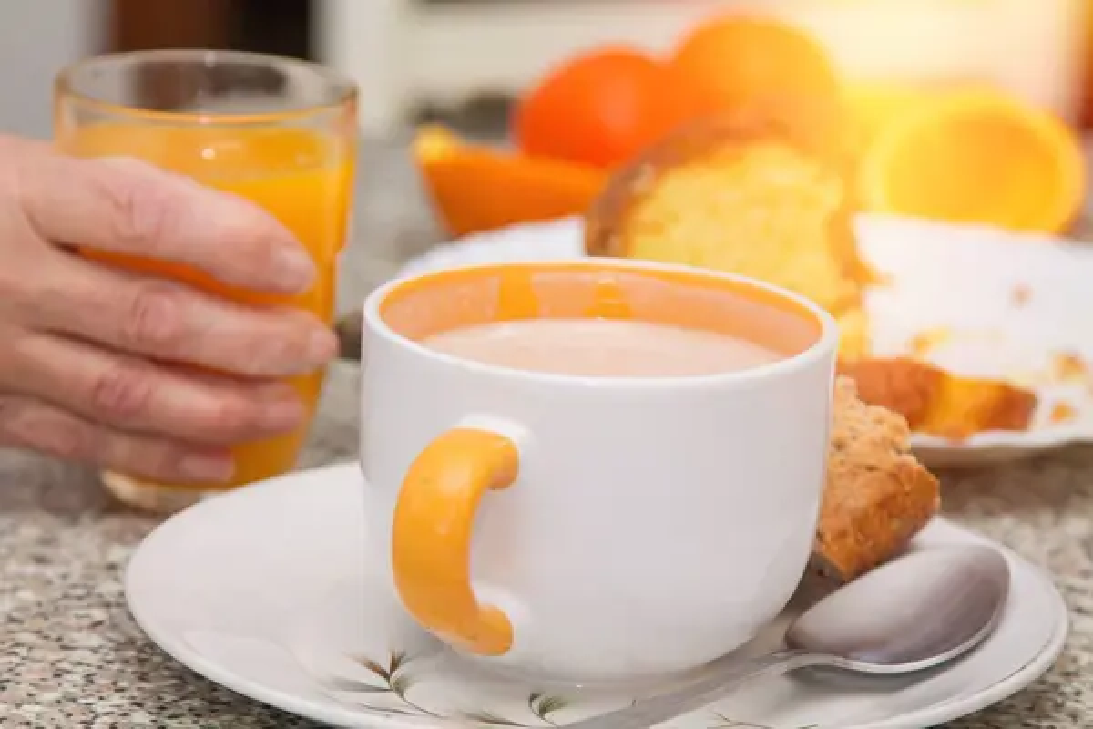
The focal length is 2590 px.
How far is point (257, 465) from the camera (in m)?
0.651
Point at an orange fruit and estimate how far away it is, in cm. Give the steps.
Pixel: (977, 164)
Edges: (864, 159), (1084, 170)
Size in pixels = sqrt((1084 - 864)**2 + (170 - 159)**2) = 220 px
True size ~ 7.7 cm
Depth = focal length * true size / size in pixels = 2590 * 7.7 / 220 = 90.7 cm
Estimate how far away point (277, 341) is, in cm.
62.4
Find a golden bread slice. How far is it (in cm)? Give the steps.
Pixel: (745, 208)
Edges: (614, 175), (851, 234)
Size in pixels = sqrt((851 - 614)**2 + (234 - 175)**2) = 244 px
True size ~ 7.1 cm
Depth = focal length * true size / size in pixels = 2590 * 7.1 / 244 = 75.4 cm
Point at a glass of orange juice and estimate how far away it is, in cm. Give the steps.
Pixel: (237, 155)
Edges: (204, 53), (274, 472)
Size in pixels = sqrt((274 - 204)**2 + (472 - 53)**2) = 425 px
True size ~ 10.6 cm
Depth = focal length * true size / size in pixels = 2590 * 10.6 / 425 = 64.6 cm
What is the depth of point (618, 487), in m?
0.489
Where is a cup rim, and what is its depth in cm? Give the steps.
Pixel: (654, 383)
Edges: (363, 321), (837, 343)
Size in pixels = sqrt((837 - 363)**2 + (343 - 321)**2) = 475 px
True size ~ 9.4 cm
Depth = focal length * true size / size in pixels = 2590 * 9.4 / 475 = 51.3 cm
